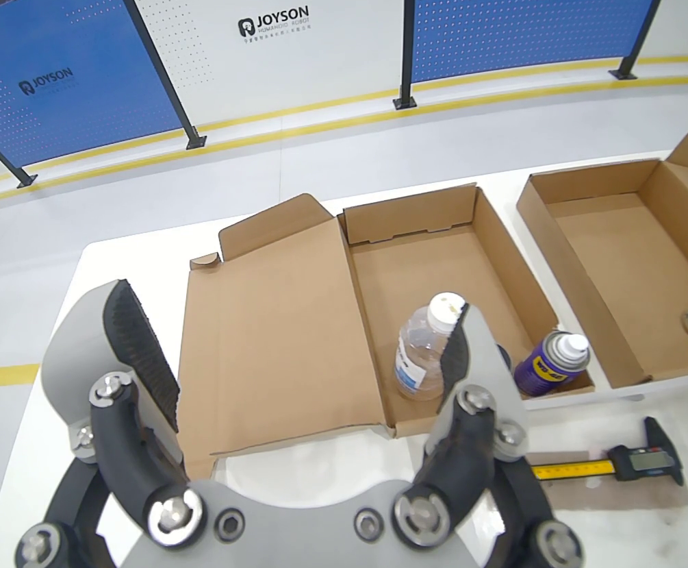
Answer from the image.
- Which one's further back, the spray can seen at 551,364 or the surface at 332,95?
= surface at 332,95
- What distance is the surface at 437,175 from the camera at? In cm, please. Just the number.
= 186.2
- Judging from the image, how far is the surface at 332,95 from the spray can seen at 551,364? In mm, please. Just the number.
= 2340
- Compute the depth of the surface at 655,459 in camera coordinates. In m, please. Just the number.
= 0.342
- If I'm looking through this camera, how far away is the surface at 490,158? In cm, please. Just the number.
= 190.9
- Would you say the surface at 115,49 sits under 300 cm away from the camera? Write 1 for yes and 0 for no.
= 1
